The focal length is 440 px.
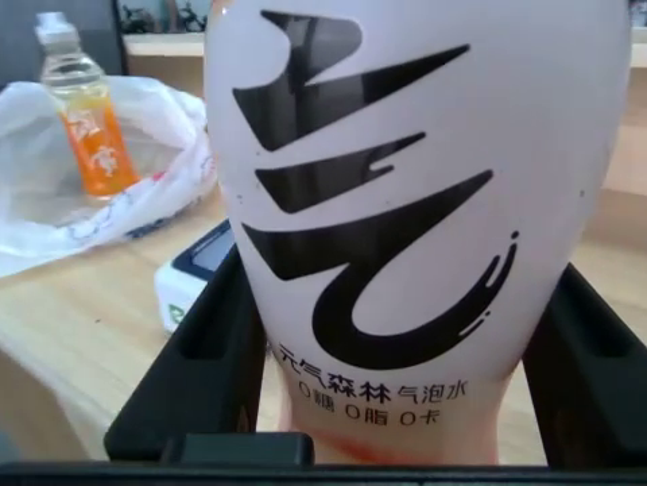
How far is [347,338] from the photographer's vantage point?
0.251ft

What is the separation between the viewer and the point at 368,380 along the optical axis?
8.0 cm

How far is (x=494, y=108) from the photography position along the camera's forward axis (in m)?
0.056

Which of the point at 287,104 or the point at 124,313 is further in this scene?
the point at 124,313

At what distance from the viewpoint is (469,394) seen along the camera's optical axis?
8.4 centimetres

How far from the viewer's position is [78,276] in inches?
18.46

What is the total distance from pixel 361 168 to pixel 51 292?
47.6 cm

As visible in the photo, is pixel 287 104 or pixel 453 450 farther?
pixel 453 450

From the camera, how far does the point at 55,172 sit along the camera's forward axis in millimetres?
655

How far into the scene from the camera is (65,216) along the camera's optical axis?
1.949 ft

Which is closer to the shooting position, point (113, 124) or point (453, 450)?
point (453, 450)

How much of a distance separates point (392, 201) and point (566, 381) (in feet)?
0.163

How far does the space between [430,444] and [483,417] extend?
13mm

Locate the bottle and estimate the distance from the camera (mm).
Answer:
[414,215], 63 mm

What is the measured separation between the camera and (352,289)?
0.071 meters

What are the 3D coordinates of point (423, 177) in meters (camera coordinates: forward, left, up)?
(0.060, -0.014, 0.009)

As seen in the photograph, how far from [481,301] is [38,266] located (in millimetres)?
538

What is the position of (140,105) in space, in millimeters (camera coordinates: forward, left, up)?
(634, 255, 193)
